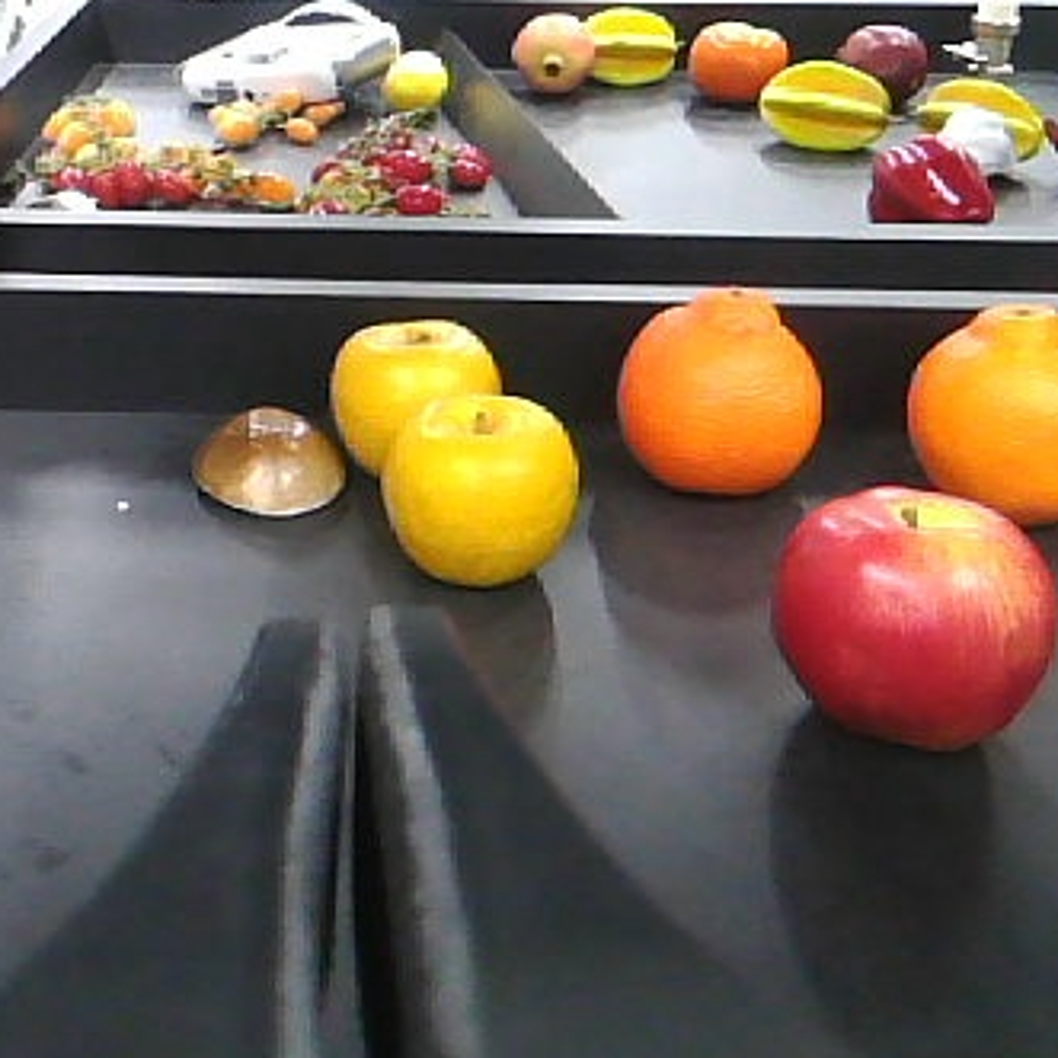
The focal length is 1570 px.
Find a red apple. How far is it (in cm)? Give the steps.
Pixel: (912, 592)
Opposite edges: (884, 735), (943, 497)
Size in pixels = √((943 − 884)² + (735 − 497)²) = 245 px
Real size ≈ 8.9 cm
Depth = focal length × real size ÷ size in pixels = 1570 × 8.9 ÷ 245 = 57.0 cm
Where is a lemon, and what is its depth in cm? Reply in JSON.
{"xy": [413, 81], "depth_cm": 139.3}
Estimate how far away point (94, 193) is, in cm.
114.2
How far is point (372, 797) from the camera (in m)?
0.10
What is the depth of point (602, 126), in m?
1.39
